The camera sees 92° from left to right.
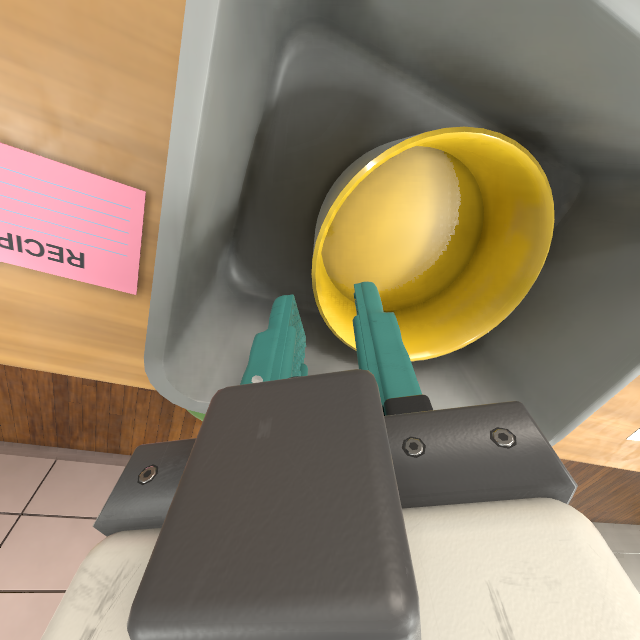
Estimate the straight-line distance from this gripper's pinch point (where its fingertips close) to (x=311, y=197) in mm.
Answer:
89

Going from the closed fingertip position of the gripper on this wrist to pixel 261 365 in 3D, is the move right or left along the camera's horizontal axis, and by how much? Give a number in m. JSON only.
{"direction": "left", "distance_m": 0.025}

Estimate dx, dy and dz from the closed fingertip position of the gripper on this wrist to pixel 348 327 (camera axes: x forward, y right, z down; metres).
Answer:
(0.052, 0.015, 0.009)

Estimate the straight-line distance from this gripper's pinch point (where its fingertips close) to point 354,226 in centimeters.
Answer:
8.2

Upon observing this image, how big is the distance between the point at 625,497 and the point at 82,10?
3.852 metres

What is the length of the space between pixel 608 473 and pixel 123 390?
3.181 metres

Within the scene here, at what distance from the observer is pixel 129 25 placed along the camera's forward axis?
15.2 cm

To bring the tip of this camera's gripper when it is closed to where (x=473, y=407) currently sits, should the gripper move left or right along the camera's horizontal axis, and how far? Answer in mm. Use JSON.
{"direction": "right", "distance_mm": 30}

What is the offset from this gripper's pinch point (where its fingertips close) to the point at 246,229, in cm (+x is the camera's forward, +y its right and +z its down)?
(5.1, -5.4, -5.7)

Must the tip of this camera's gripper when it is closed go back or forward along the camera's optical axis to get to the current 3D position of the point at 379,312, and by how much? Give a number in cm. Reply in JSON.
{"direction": "back", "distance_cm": 3.5}

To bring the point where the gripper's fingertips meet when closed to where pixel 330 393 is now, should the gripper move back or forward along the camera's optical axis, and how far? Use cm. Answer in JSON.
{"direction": "back", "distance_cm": 10.6}

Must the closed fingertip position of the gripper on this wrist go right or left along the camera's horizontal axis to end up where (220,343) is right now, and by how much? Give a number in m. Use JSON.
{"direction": "left", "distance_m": 0.064}

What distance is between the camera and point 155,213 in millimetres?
200

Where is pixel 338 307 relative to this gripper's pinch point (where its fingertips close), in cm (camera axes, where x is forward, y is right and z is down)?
(5.8, 0.9, -0.5)

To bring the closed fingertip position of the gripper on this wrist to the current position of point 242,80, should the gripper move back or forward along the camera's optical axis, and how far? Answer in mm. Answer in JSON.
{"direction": "back", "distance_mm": 42}

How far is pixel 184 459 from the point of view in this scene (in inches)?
2.88

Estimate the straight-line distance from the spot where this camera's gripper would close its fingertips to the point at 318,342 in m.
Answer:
0.067

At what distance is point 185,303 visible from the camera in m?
0.141

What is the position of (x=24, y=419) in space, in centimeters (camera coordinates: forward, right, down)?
(133.3, -128.2, 43.2)

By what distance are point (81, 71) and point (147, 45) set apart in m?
0.037
